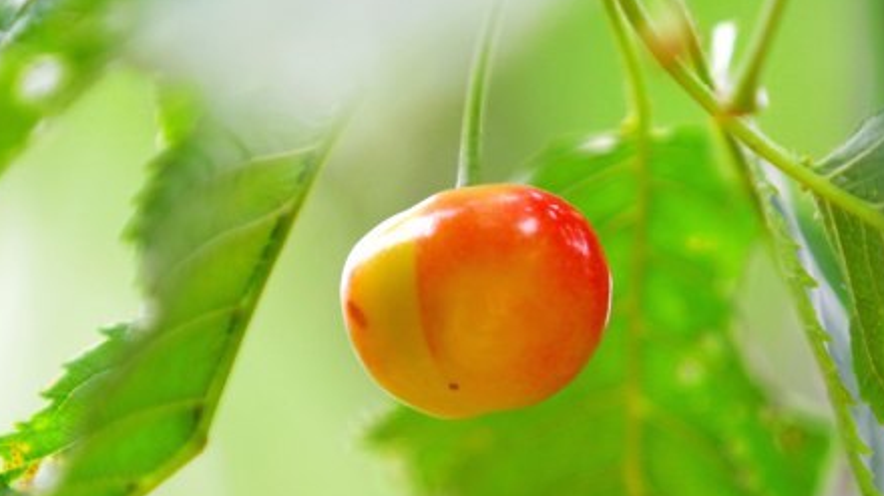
Find the true width of the small cherry at pixel [477, 300]. Report lengths in centimetres. A rough figure will do. Format: JSON
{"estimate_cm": 2}
